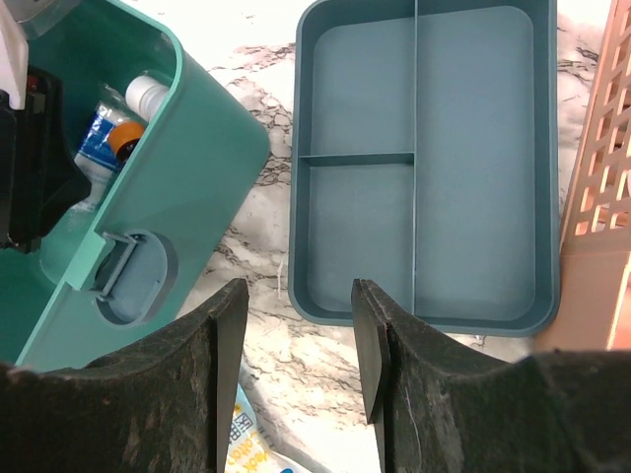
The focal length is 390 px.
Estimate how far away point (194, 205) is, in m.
0.228
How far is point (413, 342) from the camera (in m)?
0.084
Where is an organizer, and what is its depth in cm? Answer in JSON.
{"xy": [426, 194], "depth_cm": 25.6}
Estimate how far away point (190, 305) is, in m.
0.295
